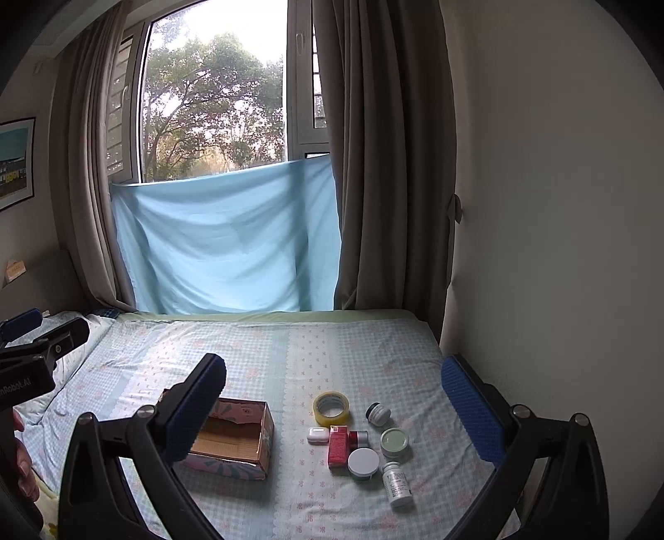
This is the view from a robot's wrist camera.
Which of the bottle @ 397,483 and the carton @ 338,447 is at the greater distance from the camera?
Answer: carton
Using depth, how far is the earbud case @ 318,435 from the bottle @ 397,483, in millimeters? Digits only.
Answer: 239
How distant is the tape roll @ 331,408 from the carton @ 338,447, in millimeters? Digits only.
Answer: 150
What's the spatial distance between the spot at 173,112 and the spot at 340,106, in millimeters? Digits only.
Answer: 880
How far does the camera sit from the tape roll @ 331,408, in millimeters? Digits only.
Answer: 650
